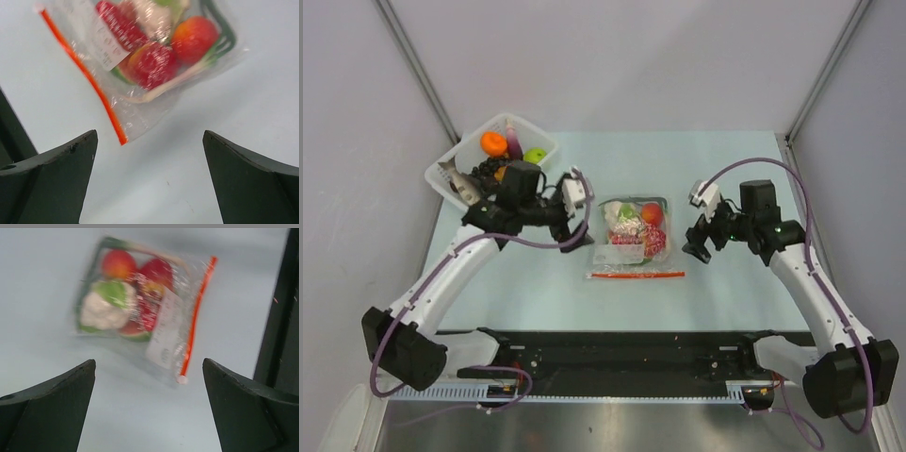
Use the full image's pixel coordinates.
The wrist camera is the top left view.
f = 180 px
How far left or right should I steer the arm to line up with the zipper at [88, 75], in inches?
Roughly 4.5 in to the left for the zipper at [88, 75].
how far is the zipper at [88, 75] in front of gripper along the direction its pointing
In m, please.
That'd be 0.179 m.
